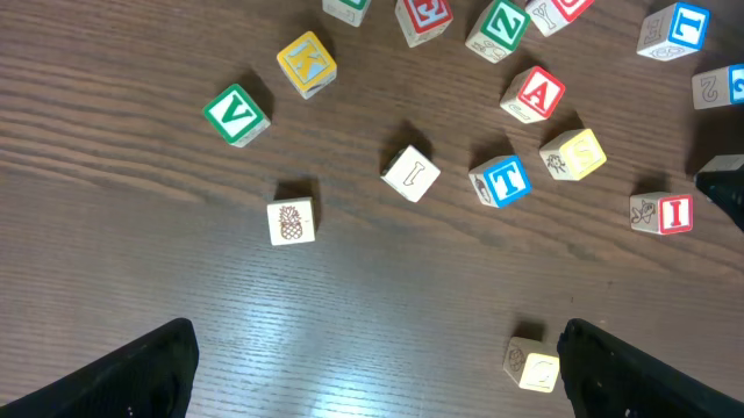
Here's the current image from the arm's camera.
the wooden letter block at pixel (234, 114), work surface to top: 3 centimetres
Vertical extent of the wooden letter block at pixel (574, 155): 3 centimetres
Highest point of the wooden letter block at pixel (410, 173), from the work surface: 3 centimetres
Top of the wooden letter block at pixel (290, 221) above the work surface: 3 centimetres
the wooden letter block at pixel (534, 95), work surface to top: 3 centimetres
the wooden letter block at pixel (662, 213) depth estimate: 30 centimetres
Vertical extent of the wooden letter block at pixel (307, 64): 3 centimetres
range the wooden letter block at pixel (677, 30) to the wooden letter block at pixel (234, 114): 33 centimetres
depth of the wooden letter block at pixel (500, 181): 28 centimetres
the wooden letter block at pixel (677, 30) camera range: 28 centimetres
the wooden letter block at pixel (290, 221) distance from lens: 26 centimetres
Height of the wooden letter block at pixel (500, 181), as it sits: 3 centimetres
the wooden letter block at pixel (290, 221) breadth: 3 centimetres
